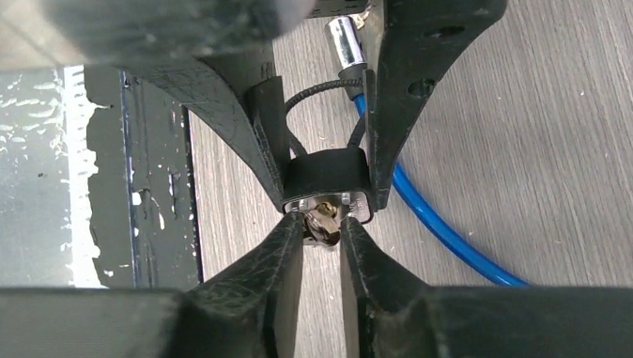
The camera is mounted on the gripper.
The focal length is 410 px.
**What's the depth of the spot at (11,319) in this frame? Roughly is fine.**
~3 centimeters.

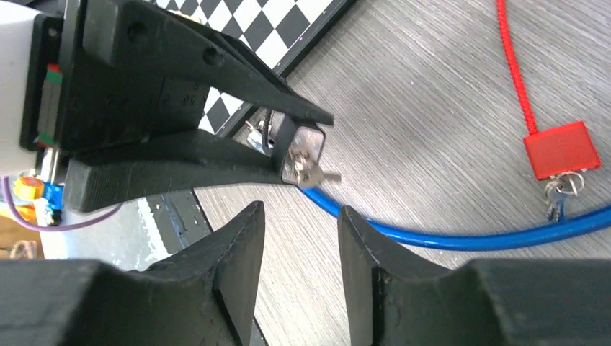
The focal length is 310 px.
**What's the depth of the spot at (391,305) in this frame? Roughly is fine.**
~6 centimeters.

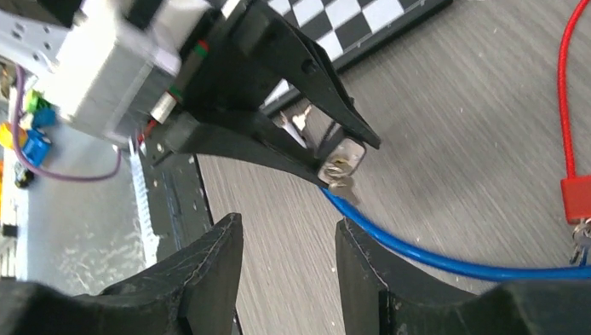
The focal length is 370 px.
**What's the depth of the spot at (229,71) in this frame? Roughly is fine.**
~19 centimeters.

